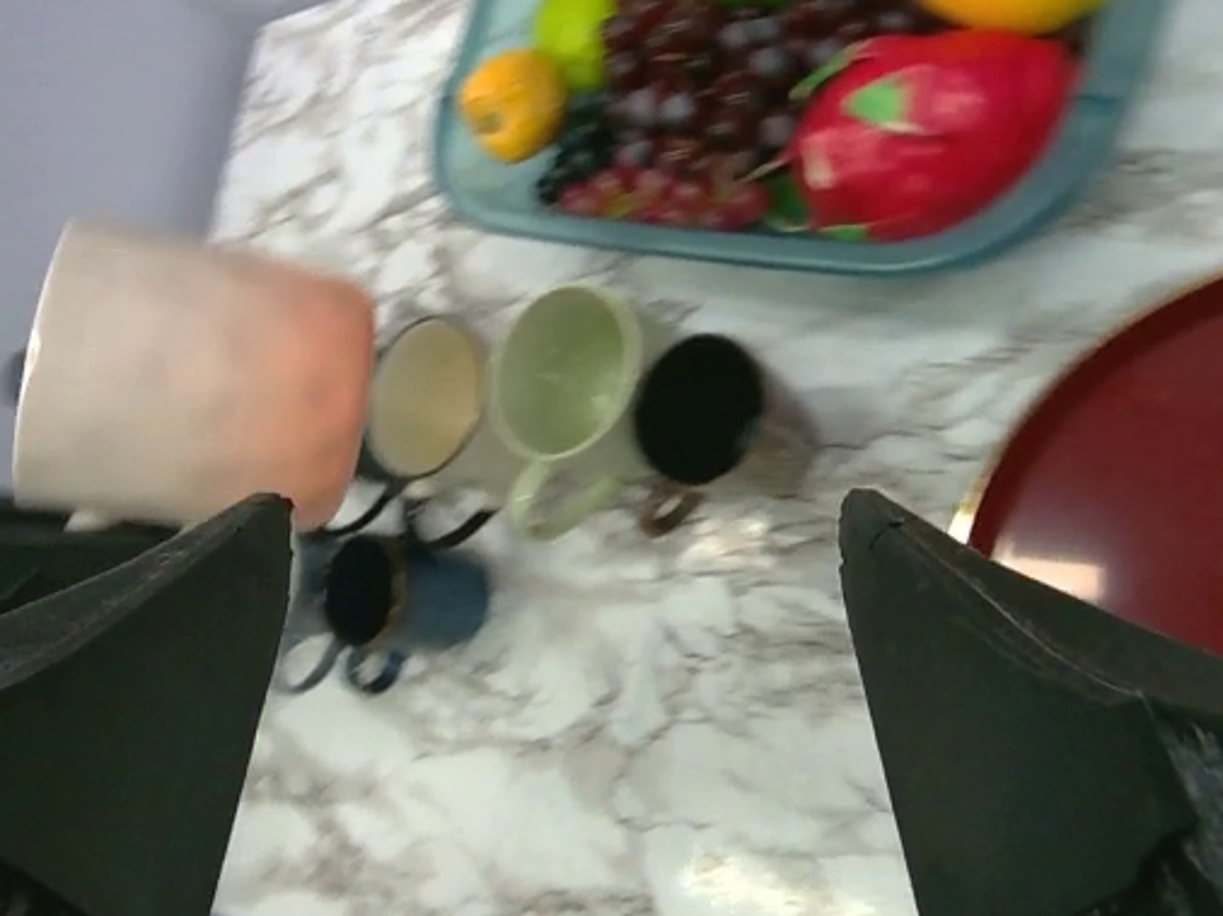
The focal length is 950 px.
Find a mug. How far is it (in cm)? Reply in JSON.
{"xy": [194, 375], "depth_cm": 25.6}
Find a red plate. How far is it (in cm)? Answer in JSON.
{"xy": [1183, 484], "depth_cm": 36.5}
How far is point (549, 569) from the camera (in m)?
0.54
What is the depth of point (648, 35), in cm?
44.9
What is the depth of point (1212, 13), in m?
0.40
